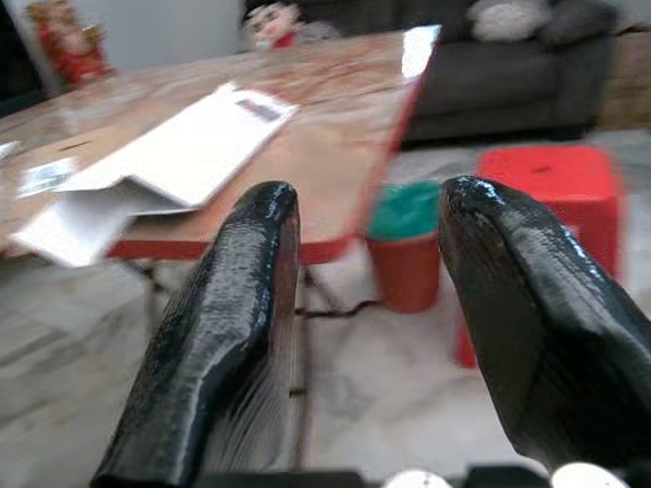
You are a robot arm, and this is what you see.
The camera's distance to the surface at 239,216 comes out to 7.4 centimeters.
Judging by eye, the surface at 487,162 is 102.7 centimeters from the camera.
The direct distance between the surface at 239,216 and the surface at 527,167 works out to 102.1 centimeters.
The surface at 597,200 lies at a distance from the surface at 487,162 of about 25.5 centimeters.
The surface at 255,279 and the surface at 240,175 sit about 38.4 centimeters from each other.
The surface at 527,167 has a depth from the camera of 97.9 centimeters.
